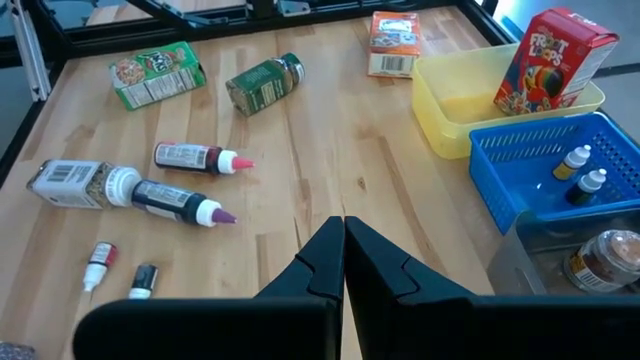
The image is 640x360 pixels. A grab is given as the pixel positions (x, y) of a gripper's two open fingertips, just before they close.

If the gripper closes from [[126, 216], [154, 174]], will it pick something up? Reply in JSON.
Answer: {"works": true}

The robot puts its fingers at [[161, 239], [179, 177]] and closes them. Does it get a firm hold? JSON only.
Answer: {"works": false, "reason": "off_balance"}

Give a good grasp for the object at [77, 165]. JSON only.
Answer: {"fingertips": [[114, 214], [149, 174]]}

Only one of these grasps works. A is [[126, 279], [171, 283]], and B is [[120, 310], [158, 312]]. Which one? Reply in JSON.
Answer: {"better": "A", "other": "misses"}

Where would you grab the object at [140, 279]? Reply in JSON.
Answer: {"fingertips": [[130, 282], [167, 283]]}

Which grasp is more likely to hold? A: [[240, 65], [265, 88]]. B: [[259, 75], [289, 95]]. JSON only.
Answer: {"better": "B", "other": "finger_hits_object"}

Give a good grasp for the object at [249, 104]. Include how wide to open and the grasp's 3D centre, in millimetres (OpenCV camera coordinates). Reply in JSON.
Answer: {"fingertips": [[224, 96], [282, 98]], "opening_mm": 86, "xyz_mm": [-92, -115, 464]}

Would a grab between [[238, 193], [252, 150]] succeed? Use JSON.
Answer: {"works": false, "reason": "off_balance"}

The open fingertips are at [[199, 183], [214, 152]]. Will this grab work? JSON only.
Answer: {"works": true}

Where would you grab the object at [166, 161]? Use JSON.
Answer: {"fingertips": [[190, 191], [213, 144]]}

